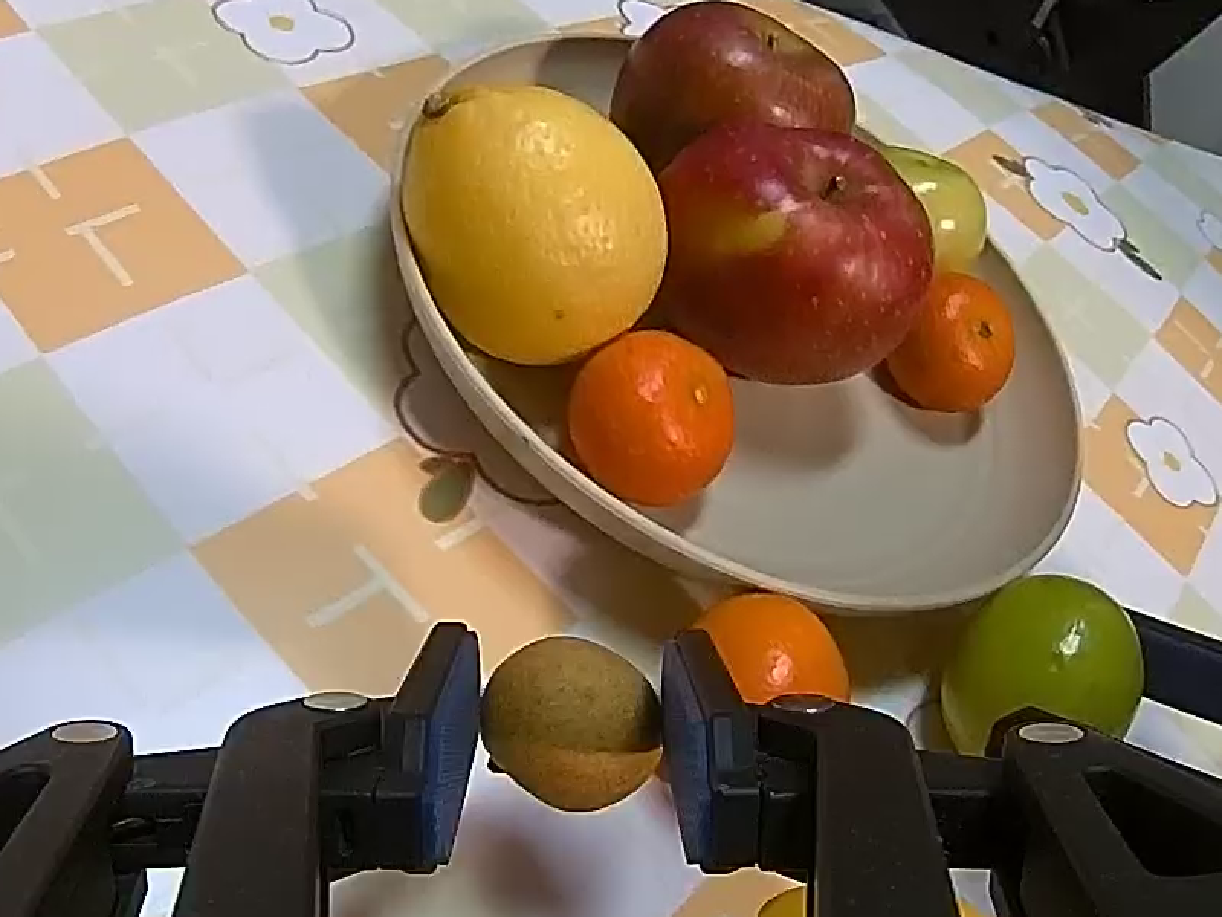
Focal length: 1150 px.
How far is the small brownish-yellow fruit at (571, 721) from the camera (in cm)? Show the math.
Physical span ~ 2.4 cm
Endpoints: (571, 638), (571, 812)
Apparent span = 812 - 638 = 174 px
Distance = focal length * physical span / apparent span = 1150 * 2.4 / 174 = 15.9 cm
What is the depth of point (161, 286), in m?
0.246
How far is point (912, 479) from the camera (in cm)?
28.9
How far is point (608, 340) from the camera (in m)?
0.244
